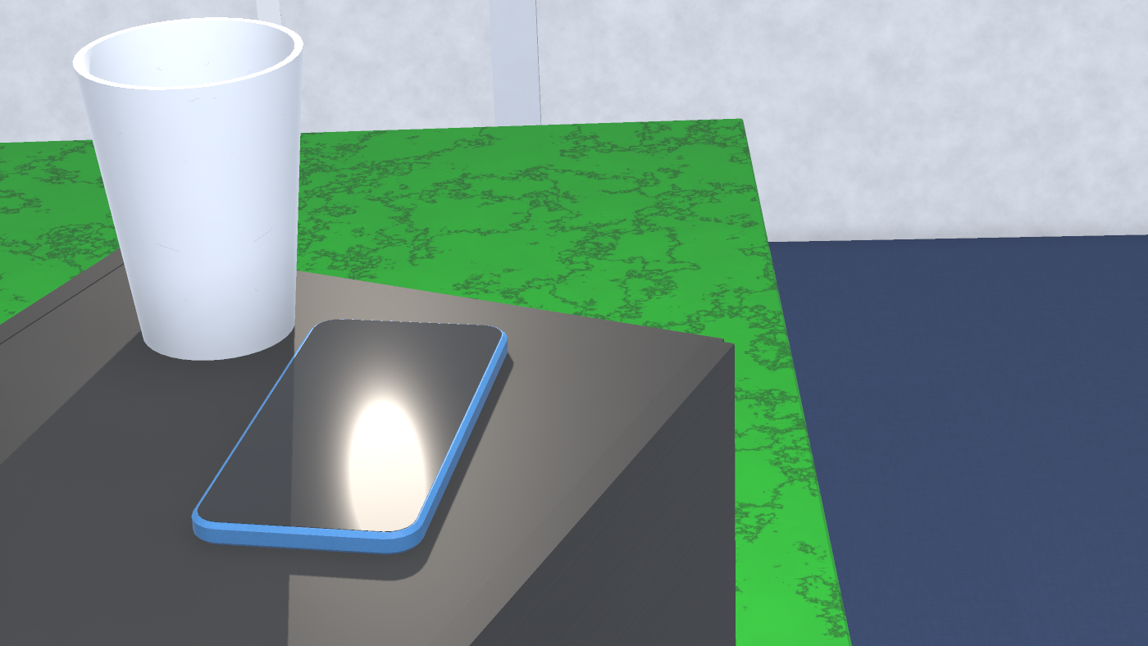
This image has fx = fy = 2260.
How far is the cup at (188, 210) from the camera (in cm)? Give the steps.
Real size ≈ 13.2 cm
Endpoints: (188, 19), (188, 359)
Apparent size = 359 - 19 = 340 px
Distance = focal length · real size / apparent size = 2260 · 13.2 / 340 = 87.7 cm
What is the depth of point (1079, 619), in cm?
298.2
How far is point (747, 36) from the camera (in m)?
4.002
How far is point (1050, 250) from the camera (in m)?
4.088
